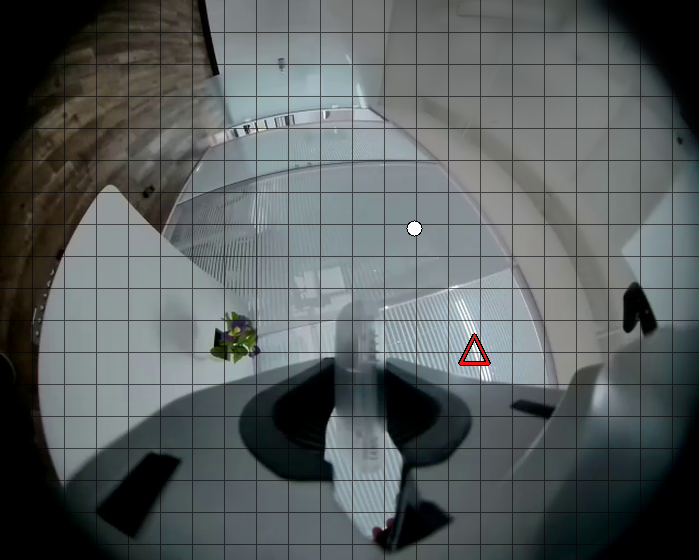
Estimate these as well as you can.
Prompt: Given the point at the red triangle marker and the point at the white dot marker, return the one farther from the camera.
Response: point at the white dot marker

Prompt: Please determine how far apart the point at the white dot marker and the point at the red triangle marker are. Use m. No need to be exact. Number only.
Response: 0.69

